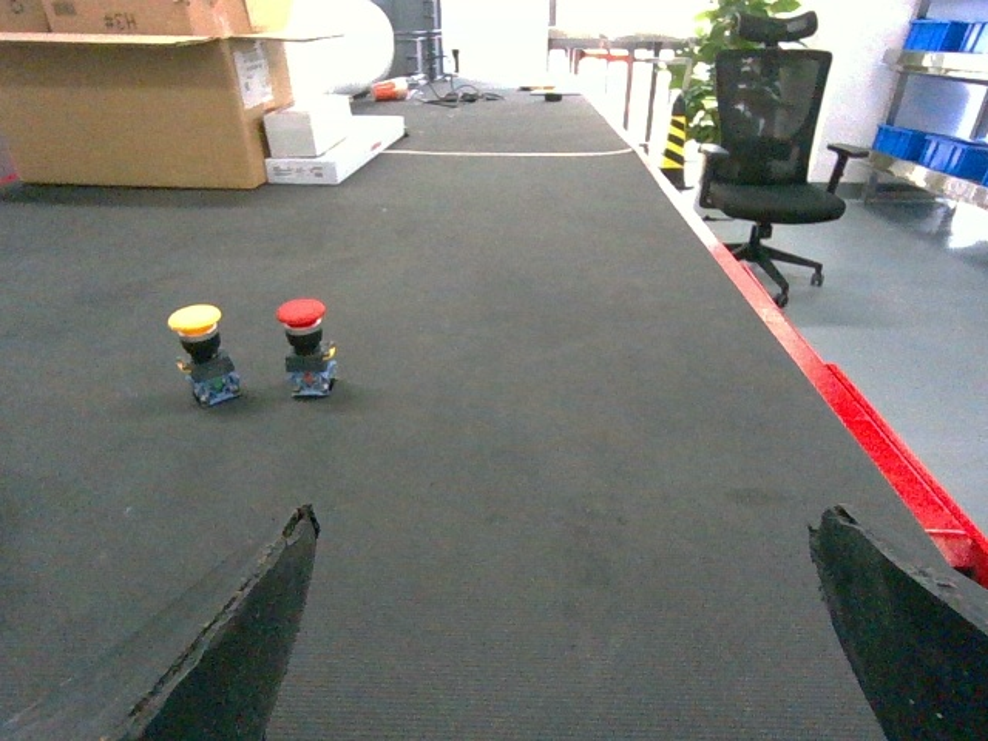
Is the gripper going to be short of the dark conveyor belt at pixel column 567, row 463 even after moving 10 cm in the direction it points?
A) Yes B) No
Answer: A
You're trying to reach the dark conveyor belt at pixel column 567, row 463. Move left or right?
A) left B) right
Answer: B
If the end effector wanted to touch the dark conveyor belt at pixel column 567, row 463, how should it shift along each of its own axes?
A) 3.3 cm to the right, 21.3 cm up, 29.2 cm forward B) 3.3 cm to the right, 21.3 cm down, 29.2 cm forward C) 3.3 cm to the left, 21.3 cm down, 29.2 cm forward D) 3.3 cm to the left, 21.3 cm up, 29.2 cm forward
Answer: B
